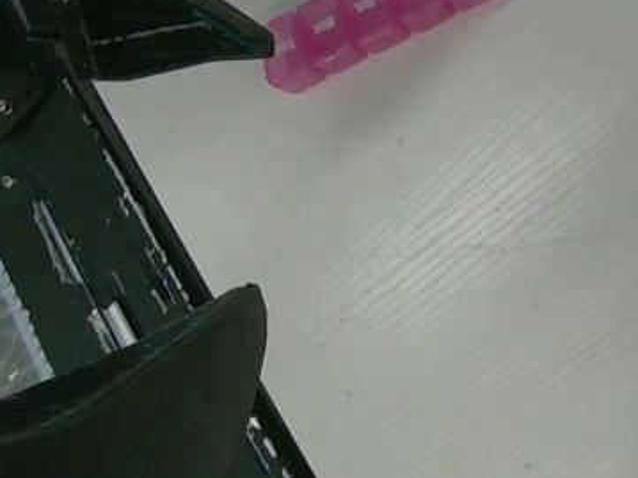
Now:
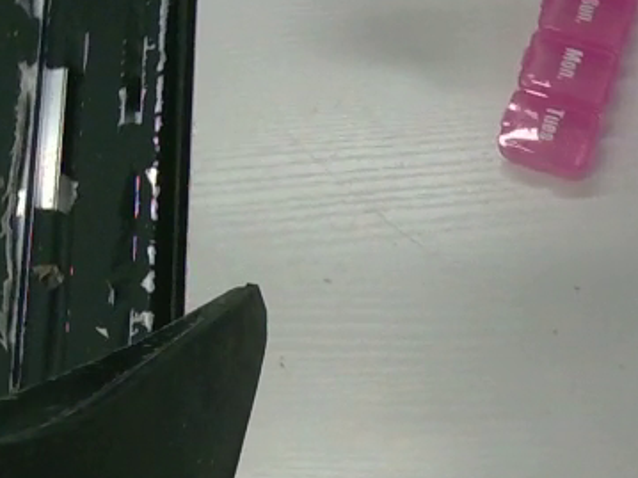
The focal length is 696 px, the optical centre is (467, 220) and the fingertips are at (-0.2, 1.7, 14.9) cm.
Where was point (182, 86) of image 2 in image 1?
[184, 262]
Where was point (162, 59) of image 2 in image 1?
[163, 254]
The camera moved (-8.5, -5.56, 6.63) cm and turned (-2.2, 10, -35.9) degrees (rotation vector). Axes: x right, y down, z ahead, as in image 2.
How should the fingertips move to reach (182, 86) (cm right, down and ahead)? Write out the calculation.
Match in image 1: (184, 262)
Lens distortion: small
Corrected for the turn = (184, 262) rotated by (2.2, -10, 35.9) degrees = (78, 10)
Shift in x = 78 - 182 = -104 px
Pixels from centre = 78 - 467 = -389 px
Depth = (focal length * move right - pixels from centre * move ahead) / shift = (696 * (-8.5) - (-389) * 6.63) / (-104) = (-5916 - (-2579.07)) / (-104) = -3336.93 / (-104) = 32.1 cm
Right of the camera = (x - centre x) * depth / focal length = (182 - 467) * 32.1 / 696 = -13.1 cm
Down from the camera = (y - centre y) * depth / focal length = (86 - 220) * 32.1 / 696 = -6.2 cm
From the fingertips = (right, down, depth) - fingertips = (-13.1, -6.2, 32.1) - (-0.2, 1.7, 14.9) = (-12.9, -7.9, 17.2) cm
Would closing now pinch that exact spot? no
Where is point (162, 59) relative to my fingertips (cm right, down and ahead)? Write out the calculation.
Match in image 1: (163, 254)
Lens distortion: small
Corrected for the turn = (163, 254) rotated by (2.2, -10, 35.9) degrees = (63, -12)
Shift in x = 63 - 162 = -99 px
Pixels from centre = 63 - 467 = -404 px
Depth = (focal length * move right - pixels from centre * move ahead) / shift = (696 * (-8.5) - (-404) * 6.63) / (-99) = (-5916 - (-2678.52)) / (-99) = -3237.48 / (-99) = 32.7 cm
Right of the camera = (x - centre x) * depth / focal length = (162 - 467) * 32.7 / 696 = -14.3 cm
Down from the camera = (y - centre y) * depth / focal length = (59 - 220) * 32.7 / 696 = -7.6 cm
From the fingertips = (right, down, depth) - fingertips = (-14.3, -7.6, 32.7) - (-0.2, 1.7, 14.9) = (-14.1, -9.3, 17.8) cm
Would closing now pinch that exact spot? no
